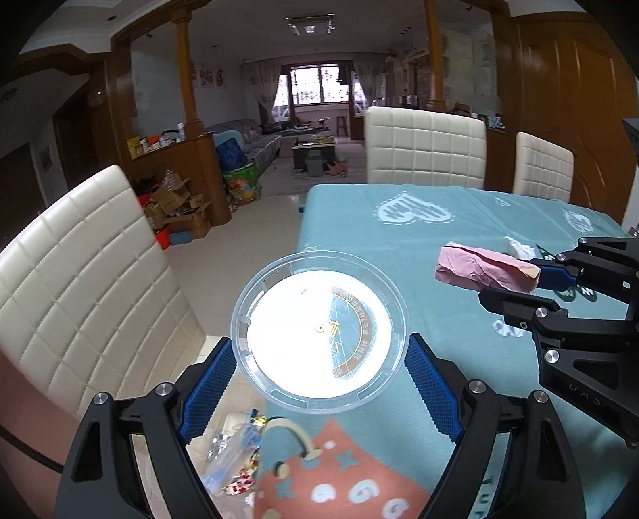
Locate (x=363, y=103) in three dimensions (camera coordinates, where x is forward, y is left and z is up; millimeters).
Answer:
(4767, -982, 3568)

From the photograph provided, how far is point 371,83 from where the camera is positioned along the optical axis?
4398mm

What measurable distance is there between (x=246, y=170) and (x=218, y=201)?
0.52 m

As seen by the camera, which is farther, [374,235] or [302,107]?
[302,107]

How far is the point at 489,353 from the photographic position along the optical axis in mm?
198

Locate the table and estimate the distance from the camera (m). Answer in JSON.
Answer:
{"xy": [462, 227], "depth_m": 0.400}

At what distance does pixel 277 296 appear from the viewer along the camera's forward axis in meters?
0.13

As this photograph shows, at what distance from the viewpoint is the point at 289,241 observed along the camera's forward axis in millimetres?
1838

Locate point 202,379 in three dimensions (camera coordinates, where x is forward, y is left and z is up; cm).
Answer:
(7.4, 4.2, -4.3)

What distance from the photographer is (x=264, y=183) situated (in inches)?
118.76

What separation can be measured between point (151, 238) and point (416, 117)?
73.6 centimetres

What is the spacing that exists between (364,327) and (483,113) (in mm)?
2704

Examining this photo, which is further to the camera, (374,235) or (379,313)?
(374,235)

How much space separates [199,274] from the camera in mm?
1601

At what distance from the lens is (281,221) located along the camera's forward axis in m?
2.10

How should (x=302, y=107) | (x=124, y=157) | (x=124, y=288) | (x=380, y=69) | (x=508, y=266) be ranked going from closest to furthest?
(x=508, y=266) → (x=124, y=288) → (x=124, y=157) → (x=380, y=69) → (x=302, y=107)

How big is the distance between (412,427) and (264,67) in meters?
6.22

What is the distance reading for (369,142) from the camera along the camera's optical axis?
2.059 ft
